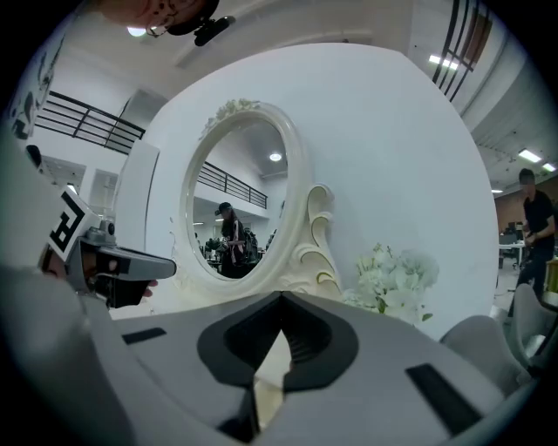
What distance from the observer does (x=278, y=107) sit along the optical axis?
1.043ft

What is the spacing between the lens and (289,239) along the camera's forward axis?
0.876 feet

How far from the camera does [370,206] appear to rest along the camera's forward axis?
0.25 metres

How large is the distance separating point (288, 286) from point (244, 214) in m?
0.23

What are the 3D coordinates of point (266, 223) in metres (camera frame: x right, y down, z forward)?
(-0.038, 0.000, 0.336)

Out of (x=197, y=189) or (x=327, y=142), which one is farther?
(x=197, y=189)

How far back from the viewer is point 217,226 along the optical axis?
0.41 metres

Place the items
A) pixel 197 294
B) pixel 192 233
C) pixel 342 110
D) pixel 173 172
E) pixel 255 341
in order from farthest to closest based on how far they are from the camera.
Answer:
pixel 173 172
pixel 192 233
pixel 197 294
pixel 342 110
pixel 255 341

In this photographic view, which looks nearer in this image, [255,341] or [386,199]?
[255,341]

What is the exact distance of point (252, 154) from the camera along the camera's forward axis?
0.39m

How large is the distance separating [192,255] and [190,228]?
4.10 inches

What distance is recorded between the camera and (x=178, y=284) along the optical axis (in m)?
0.41

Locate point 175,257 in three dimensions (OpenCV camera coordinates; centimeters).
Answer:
(-40.1, 13.0, 41.5)

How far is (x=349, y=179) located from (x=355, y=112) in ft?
0.72

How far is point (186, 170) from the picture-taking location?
43.4 cm

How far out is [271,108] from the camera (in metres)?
0.32

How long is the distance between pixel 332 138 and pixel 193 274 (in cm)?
57.8
